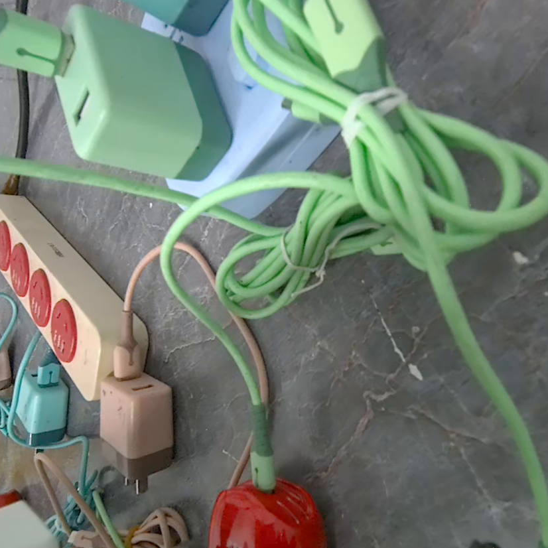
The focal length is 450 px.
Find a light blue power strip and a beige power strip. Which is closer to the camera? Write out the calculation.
Light blue power strip: pixel (280, 142), depth ≈ 15.6 cm
Beige power strip: pixel (72, 306), depth ≈ 27.1 cm
Compare the depths: 15.6 < 27.1
Answer: light blue power strip
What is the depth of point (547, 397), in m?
0.125
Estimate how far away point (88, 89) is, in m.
0.131
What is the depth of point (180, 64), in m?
0.155
